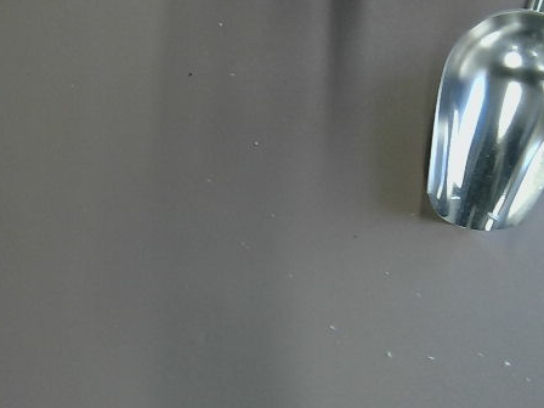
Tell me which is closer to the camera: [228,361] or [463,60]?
[463,60]

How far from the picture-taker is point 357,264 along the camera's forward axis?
1.286 feet

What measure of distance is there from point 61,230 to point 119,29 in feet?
0.496

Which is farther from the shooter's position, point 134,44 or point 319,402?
point 134,44

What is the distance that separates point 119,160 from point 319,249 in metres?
0.157

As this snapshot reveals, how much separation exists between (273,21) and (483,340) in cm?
27.3

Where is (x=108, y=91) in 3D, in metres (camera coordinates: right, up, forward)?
(-0.118, 0.082, 0.416)

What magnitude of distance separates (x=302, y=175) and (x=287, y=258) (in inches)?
2.34

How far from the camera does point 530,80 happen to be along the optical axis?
1.197 ft

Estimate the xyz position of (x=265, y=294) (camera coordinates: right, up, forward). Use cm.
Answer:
(-0.4, -6.3, 39.6)

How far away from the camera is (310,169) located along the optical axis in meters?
0.399

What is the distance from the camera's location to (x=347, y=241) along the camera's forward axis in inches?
15.50

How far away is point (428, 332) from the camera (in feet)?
1.263

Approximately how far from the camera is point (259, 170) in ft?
1.320

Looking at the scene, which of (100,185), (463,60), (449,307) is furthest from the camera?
(100,185)

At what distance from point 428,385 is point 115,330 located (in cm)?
21.8

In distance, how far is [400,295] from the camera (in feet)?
1.273

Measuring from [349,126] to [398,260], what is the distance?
0.101 meters

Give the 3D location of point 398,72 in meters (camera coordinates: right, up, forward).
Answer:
(0.092, 0.096, 0.400)

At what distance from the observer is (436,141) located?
1.198ft

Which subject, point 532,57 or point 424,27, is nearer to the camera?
point 532,57

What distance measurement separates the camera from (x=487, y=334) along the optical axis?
0.381 meters

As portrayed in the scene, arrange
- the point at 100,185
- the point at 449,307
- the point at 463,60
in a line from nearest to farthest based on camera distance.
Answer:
the point at 463,60
the point at 449,307
the point at 100,185
